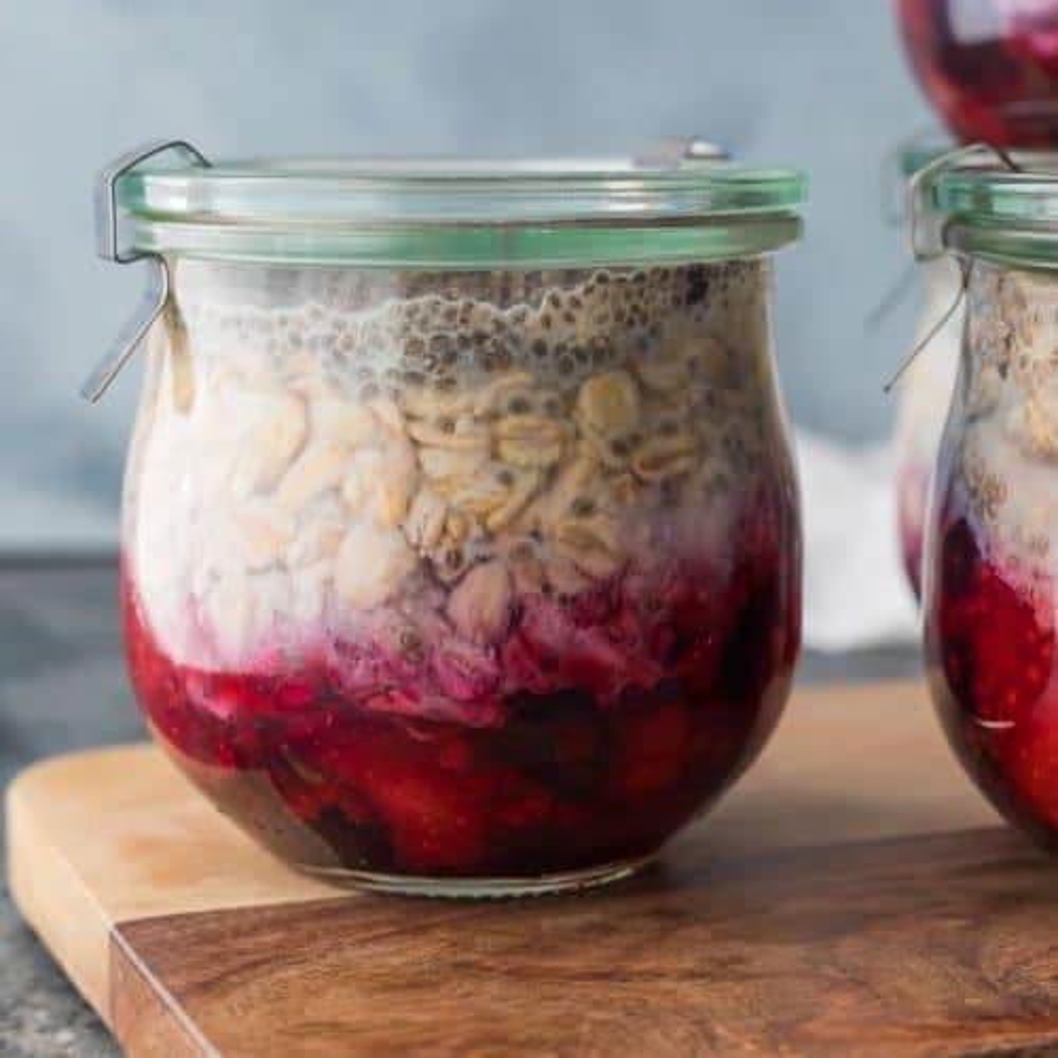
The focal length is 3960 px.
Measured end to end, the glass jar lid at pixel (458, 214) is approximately 71 millimetres.
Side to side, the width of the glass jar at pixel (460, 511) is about 71 millimetres.
